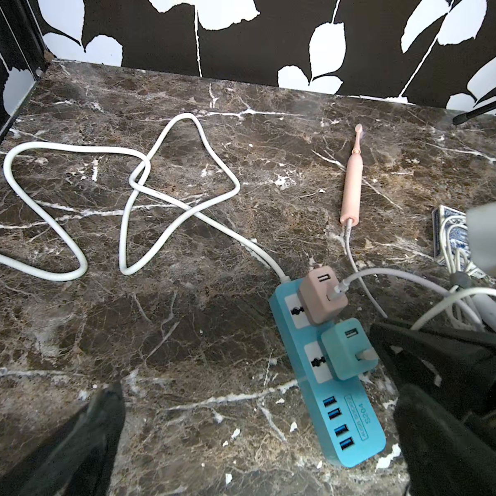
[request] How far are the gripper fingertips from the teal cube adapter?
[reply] It measures 161 mm.
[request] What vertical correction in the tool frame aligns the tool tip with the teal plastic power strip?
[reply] It's 151 mm down.
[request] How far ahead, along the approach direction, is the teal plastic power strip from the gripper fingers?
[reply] 94 mm ahead.
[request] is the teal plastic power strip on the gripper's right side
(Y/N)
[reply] Y
